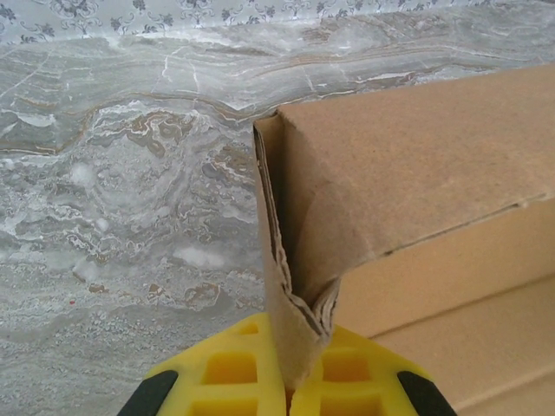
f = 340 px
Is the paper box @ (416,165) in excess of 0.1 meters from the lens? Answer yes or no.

no

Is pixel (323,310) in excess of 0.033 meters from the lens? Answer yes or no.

yes

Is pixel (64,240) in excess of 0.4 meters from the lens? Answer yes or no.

no

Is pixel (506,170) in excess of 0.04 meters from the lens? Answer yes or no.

yes

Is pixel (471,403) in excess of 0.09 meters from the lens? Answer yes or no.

yes

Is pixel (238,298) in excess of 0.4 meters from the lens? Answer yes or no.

no

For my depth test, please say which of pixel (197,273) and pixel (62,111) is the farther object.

pixel (62,111)

